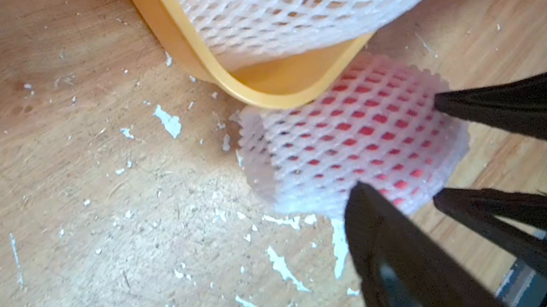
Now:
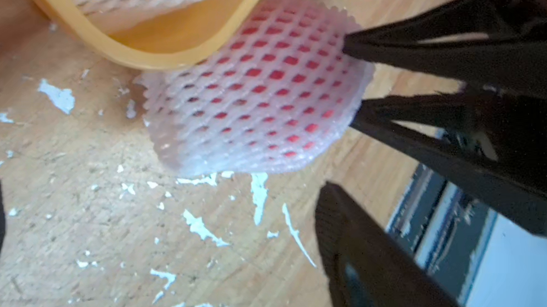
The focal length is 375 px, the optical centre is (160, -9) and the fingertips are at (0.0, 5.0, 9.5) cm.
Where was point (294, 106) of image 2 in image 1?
[384, 162]
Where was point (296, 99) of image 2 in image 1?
[385, 155]
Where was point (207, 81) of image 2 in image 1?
[301, 130]
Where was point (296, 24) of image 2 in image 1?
[385, 85]
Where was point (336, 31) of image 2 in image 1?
[425, 92]
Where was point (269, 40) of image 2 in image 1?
[359, 98]
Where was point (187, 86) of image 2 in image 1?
[282, 133]
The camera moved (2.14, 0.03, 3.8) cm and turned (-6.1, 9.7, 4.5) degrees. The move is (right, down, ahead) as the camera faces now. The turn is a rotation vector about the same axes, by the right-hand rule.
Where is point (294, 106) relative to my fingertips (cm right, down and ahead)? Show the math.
In image 1: (384, 162)
Lens distortion: small, but non-square pixels can throw off triangulation
Depth ≈ 16.3 cm
Right of the camera ≈ 5.8 cm
Down from the camera ≈ 4.7 cm
Offset = (right, down, depth) − fingertips = (5.8, 4.7, 16.3) − (0.0, 5.0, 9.5) = (5.8, -0.3, 6.8) cm
Would closing now pinch that exact spot? no
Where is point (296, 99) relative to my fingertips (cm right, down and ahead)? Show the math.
In image 1: (385, 155)
Lens distortion: small, but non-square pixels can throw off triangulation
Depth ≈ 16.4 cm
Right of the camera ≈ 5.9 cm
Down from the camera ≈ 4.4 cm
Offset = (right, down, depth) − fingertips = (5.9, 4.4, 16.4) − (0.0, 5.0, 9.5) = (5.9, -0.6, 6.9) cm
Would closing now pinch that exact spot? no
